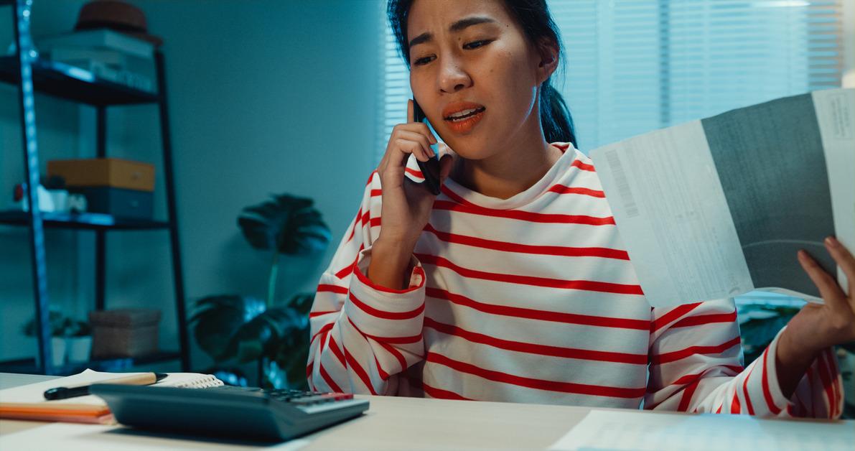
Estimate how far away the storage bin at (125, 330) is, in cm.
278.1
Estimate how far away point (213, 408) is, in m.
0.598
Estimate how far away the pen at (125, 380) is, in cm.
75.7
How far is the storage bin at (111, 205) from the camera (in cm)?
279.5
